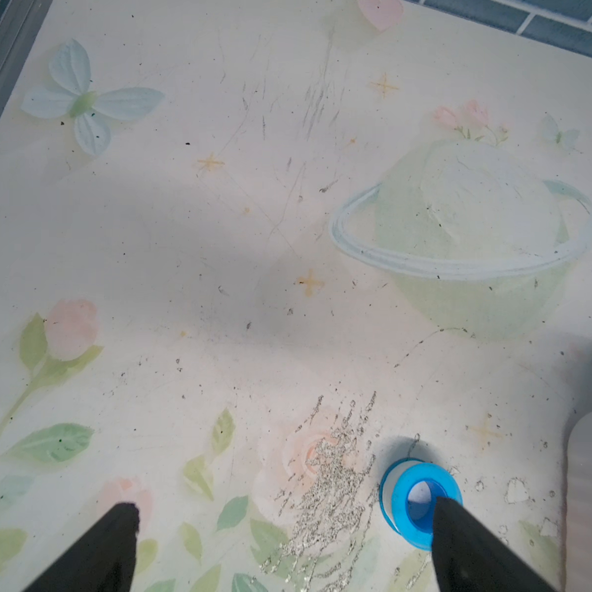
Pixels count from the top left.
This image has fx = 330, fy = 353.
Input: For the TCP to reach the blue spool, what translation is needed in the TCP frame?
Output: right 0.089m, down 0.138m, forward 0.090m
